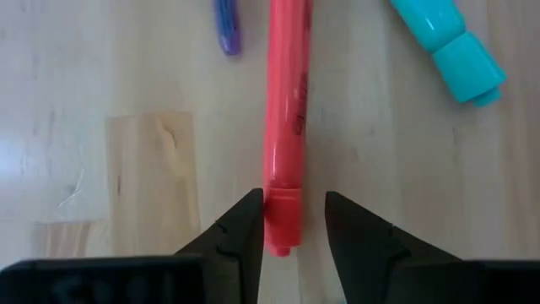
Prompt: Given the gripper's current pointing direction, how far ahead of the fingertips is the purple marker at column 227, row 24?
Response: Roughly 3.1 centimetres

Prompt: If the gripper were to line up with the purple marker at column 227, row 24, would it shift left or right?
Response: Left

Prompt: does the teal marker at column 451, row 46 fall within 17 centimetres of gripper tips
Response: Yes

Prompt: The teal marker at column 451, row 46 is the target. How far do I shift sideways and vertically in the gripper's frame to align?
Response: Right: 5.7 centimetres, up: 5.9 centimetres

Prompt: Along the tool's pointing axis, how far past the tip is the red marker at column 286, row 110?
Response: Roughly 0.7 centimetres

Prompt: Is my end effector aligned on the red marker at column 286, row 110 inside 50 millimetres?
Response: Yes

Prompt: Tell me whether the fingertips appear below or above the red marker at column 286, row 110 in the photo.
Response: Below

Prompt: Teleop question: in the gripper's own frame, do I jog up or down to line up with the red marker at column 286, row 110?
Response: Up

